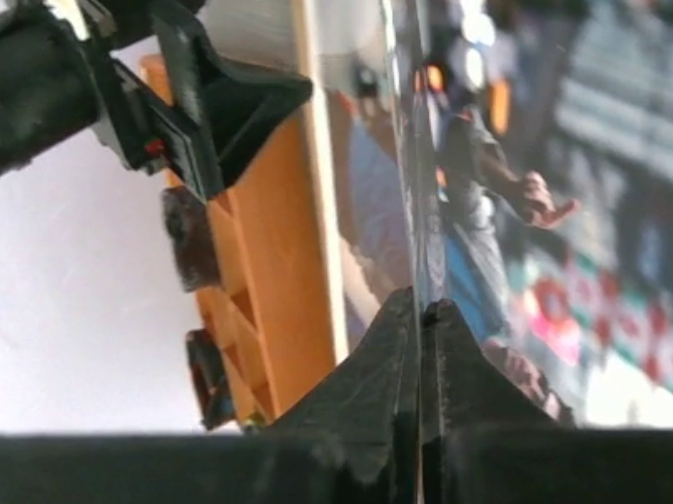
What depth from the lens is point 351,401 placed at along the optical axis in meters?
0.09

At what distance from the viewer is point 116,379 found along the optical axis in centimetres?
75.7

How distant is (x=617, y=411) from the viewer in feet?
0.74

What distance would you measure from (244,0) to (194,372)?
0.38 m

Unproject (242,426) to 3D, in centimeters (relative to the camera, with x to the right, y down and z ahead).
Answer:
(-8.1, 15.7, 67.6)

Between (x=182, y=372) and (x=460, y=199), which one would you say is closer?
(x=460, y=199)

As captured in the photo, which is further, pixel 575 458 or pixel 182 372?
pixel 182 372

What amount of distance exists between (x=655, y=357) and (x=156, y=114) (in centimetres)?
22.5

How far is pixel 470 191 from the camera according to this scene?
27.6 centimetres

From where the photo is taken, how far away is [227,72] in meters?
0.31

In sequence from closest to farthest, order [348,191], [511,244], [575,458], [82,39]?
[575,458], [511,244], [82,39], [348,191]

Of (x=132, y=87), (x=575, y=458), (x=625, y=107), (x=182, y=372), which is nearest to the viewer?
(x=575, y=458)

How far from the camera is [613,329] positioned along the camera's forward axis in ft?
0.71

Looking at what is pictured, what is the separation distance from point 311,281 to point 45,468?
0.45 meters

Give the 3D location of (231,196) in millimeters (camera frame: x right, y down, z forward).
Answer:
(-63, -35, 459)

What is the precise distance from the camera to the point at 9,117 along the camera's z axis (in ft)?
0.97

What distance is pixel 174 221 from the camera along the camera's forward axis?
0.58 m

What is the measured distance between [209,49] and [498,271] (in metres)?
0.14

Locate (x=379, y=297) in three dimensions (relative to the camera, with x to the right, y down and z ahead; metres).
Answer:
(0.025, 0.025, 0.398)

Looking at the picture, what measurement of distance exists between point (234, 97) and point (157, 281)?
17.11 inches

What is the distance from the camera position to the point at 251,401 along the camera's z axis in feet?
1.99

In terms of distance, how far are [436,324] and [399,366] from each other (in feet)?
0.07

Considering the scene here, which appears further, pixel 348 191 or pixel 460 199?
pixel 348 191
